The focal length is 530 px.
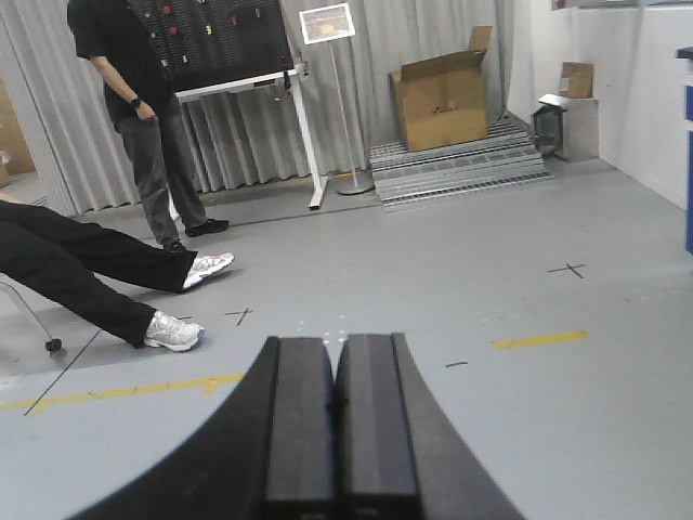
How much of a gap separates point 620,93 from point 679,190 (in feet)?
2.23

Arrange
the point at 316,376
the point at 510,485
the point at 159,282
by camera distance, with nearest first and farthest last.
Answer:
the point at 316,376
the point at 510,485
the point at 159,282

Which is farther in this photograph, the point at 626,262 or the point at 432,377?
the point at 626,262

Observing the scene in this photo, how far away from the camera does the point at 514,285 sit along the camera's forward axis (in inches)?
78.51

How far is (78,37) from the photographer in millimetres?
2481

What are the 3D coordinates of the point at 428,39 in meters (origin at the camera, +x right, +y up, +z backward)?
(0.642, 1.335, -3.660)

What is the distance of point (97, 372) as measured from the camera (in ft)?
6.49

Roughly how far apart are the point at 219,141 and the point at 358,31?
124.9 cm

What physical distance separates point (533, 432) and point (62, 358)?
1765 millimetres

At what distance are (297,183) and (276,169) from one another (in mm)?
208

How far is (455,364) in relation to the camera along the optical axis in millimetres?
1622

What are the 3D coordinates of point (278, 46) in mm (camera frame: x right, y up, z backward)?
(-311, 1067, -3022)

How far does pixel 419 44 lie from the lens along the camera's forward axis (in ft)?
12.06

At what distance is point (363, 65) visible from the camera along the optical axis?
371.9 cm

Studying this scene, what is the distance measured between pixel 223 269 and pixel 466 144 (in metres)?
1.68

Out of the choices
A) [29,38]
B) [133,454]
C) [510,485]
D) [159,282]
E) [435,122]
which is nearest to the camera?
[510,485]

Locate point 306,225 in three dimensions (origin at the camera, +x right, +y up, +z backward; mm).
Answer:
(-155, 54, -3050)

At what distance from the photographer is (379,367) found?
4.15 inches

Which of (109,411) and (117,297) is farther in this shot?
(117,297)

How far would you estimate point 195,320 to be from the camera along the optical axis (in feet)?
7.29

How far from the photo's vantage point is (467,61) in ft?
10.01

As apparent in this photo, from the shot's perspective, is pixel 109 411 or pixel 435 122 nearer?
pixel 109 411

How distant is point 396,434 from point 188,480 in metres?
0.03
